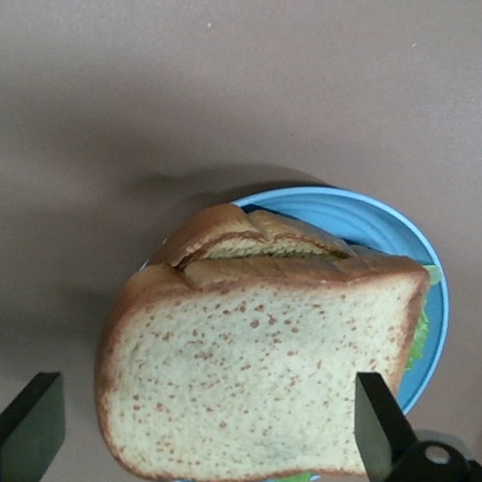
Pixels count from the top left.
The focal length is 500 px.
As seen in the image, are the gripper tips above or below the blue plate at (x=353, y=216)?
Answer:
below
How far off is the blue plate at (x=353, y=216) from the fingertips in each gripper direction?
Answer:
7.0cm to the right; 4.2cm up; 10.4cm forward
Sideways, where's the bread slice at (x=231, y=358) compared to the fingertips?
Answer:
0.5cm to the right
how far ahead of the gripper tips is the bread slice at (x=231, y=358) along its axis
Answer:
5.1cm
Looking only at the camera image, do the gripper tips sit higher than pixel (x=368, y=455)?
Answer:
yes
